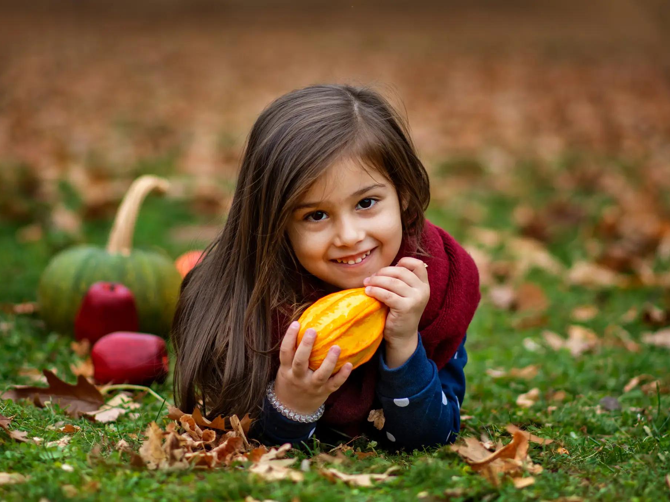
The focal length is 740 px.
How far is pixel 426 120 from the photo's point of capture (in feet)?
39.2

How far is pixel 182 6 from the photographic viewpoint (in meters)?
25.2

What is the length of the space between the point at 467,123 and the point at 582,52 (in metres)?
7.85

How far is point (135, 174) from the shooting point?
26.7ft

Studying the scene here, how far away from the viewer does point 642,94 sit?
13470 millimetres

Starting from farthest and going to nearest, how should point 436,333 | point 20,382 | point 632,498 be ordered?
point 20,382 > point 436,333 > point 632,498

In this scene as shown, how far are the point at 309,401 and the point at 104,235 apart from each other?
169 inches

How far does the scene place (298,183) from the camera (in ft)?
8.28

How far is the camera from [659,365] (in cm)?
414

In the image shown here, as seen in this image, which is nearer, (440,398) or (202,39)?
(440,398)

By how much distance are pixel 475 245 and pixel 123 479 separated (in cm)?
473

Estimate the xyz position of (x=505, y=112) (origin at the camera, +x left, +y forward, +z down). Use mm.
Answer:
(-2803, 12255, -2285)

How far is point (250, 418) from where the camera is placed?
2725mm

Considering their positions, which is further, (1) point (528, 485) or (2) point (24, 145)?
(2) point (24, 145)

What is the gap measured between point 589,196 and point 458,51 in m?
11.6

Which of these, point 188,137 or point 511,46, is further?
point 511,46

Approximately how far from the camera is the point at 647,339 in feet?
15.2

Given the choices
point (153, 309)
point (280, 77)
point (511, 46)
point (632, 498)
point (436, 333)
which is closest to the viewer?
point (632, 498)

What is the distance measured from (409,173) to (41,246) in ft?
13.6

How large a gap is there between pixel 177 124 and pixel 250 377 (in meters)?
8.97

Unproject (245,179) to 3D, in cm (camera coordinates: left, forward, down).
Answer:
(34, 281, -27)

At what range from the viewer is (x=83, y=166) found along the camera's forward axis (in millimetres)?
8245

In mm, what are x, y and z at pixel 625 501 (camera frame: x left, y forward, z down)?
(-912, 2340, 786)
